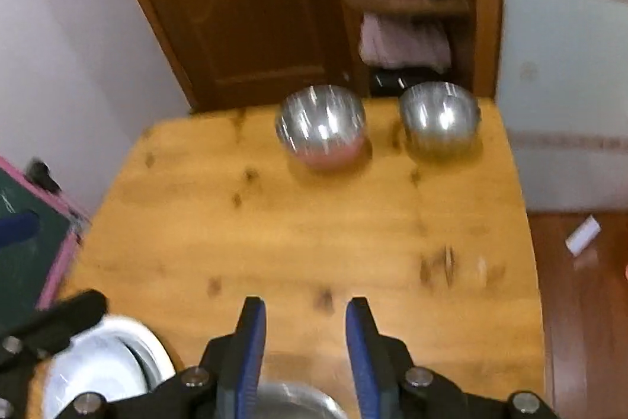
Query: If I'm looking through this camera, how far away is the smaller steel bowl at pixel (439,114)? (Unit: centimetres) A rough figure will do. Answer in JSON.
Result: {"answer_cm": 47}
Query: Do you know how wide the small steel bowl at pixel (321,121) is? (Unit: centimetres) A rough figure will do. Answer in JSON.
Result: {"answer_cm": 12}
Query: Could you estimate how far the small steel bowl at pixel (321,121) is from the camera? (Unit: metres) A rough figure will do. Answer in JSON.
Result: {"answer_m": 0.50}
